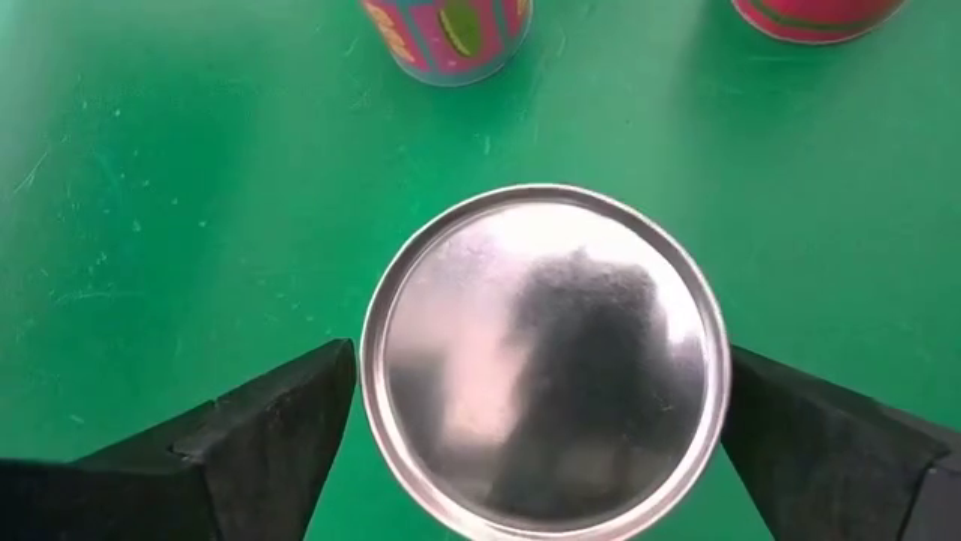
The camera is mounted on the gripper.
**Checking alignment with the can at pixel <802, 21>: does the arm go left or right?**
Right.

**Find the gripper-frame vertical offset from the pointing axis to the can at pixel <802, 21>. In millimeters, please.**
Up: 81 millimeters.

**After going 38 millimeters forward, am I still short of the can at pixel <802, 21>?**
Yes.

